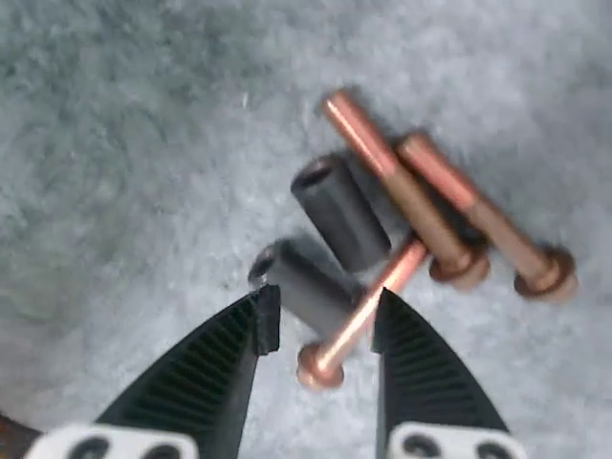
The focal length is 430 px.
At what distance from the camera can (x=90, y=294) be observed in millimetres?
166

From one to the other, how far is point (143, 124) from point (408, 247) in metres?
0.093

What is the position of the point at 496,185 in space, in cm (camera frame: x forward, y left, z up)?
(13.6, -6.1, 1.2)

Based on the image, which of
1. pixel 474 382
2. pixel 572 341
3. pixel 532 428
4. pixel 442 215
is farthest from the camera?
pixel 532 428

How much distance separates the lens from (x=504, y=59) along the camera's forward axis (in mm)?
115

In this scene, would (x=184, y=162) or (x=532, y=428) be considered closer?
(x=184, y=162)

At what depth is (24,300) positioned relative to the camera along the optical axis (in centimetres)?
16.9

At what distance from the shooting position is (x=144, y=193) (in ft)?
0.460

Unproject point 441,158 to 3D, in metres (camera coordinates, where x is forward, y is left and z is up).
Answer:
(0.129, -0.041, 0.020)

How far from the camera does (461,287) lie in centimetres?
14.4

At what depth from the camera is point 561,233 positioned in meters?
0.145

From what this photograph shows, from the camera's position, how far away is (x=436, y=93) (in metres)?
0.120

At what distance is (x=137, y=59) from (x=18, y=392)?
172 millimetres

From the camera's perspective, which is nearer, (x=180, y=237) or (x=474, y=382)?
(x=474, y=382)

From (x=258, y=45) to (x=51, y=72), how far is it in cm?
5.7

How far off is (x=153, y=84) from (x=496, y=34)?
0.091 meters

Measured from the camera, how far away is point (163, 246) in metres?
0.153

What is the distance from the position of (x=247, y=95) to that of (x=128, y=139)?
3.9 cm

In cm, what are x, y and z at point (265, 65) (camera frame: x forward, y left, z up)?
(11.7, 1.0, 4.2)

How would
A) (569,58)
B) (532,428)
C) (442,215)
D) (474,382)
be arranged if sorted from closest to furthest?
(474,382), (569,58), (442,215), (532,428)

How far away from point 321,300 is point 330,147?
5.3 centimetres

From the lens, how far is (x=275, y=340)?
0.388 ft

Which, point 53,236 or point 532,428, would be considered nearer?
point 53,236
